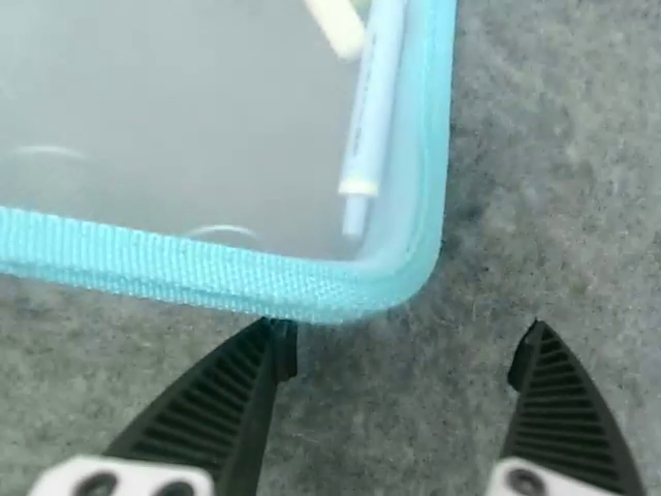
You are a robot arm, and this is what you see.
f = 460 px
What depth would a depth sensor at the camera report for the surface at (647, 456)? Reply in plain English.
Its depth is about 6.3 inches.
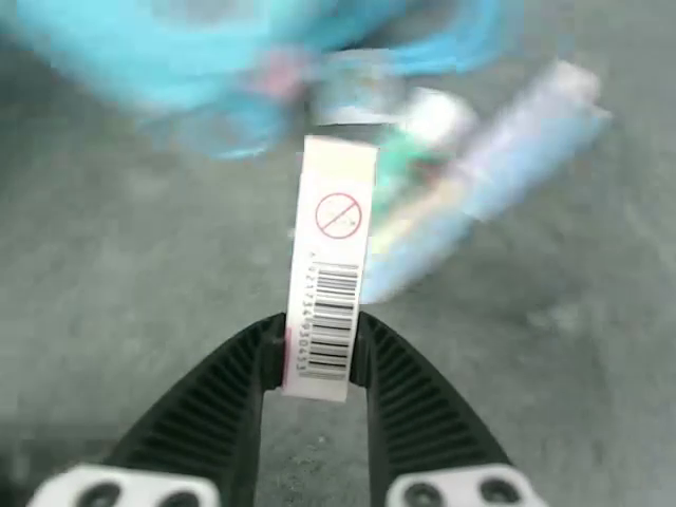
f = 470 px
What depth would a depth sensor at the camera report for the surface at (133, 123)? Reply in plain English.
Its depth is about 7.6 inches.
